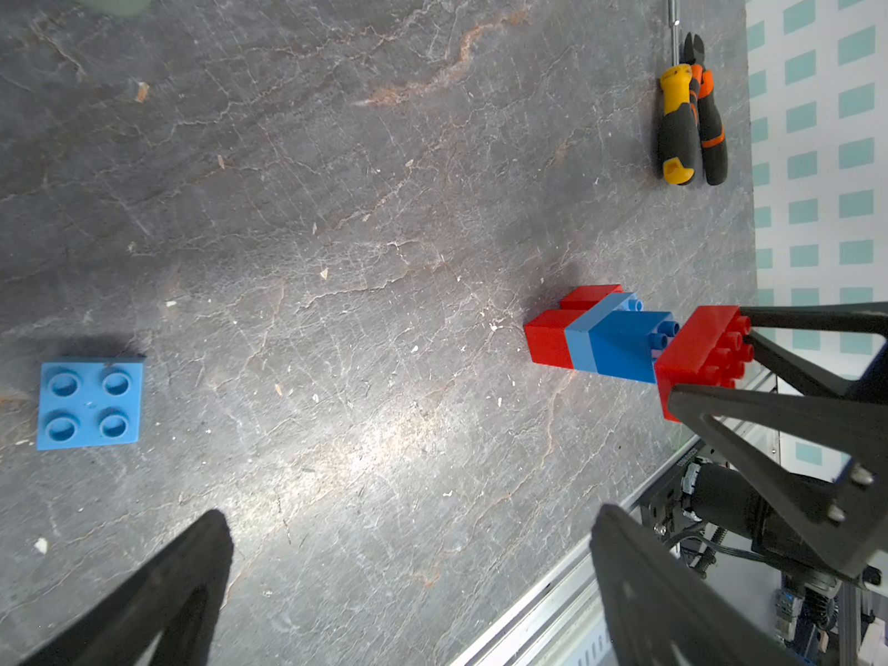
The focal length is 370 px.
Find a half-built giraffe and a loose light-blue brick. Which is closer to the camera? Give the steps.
Half-built giraffe: at (616, 345), depth ≈ 24.6 cm
Loose light-blue brick: at (90, 404), depth ≈ 14.9 cm
Depths: 14.9 < 24.6
Closer to the camera: loose light-blue brick
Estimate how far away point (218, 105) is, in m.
0.185
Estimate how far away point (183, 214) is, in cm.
17.9
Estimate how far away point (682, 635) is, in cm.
6.4
